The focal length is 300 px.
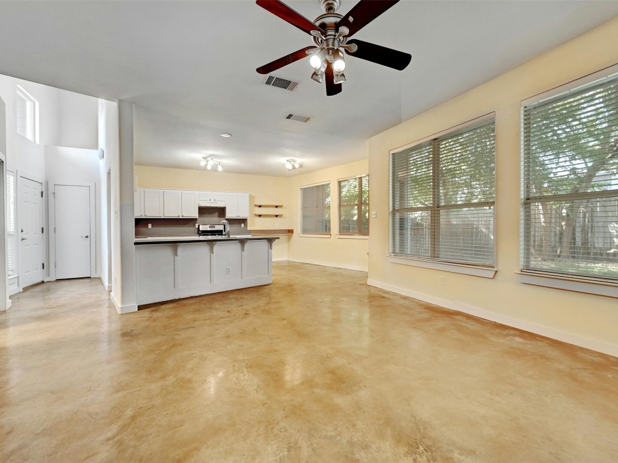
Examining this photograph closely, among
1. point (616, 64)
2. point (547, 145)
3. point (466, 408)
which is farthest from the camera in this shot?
point (547, 145)

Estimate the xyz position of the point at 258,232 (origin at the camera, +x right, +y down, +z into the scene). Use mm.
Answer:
(-1591, 32, 9430)

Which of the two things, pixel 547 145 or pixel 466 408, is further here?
pixel 547 145

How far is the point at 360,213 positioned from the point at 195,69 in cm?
521

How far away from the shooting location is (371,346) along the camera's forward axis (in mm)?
2824

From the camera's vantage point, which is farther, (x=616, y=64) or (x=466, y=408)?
(x=616, y=64)

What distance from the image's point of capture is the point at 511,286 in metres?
3.27

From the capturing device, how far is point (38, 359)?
266 centimetres

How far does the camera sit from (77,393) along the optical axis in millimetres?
2092

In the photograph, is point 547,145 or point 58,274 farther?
point 58,274

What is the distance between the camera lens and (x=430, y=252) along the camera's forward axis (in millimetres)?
4373

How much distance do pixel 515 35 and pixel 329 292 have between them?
411cm

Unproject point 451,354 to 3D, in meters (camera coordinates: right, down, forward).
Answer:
(1.28, 1.10, 2.62)

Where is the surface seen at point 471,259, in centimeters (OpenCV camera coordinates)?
(210, 36, 375)

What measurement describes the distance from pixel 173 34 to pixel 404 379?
3459mm

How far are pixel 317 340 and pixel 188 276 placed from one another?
2760mm

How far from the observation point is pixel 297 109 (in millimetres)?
4292

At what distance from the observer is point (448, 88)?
12.0 ft

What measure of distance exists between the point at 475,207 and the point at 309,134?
311cm

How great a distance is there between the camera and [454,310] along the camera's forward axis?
3920 mm

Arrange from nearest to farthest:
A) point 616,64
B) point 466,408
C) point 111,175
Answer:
point 466,408, point 616,64, point 111,175

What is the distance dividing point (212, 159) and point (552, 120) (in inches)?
254

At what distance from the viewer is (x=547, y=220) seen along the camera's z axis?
2947 millimetres
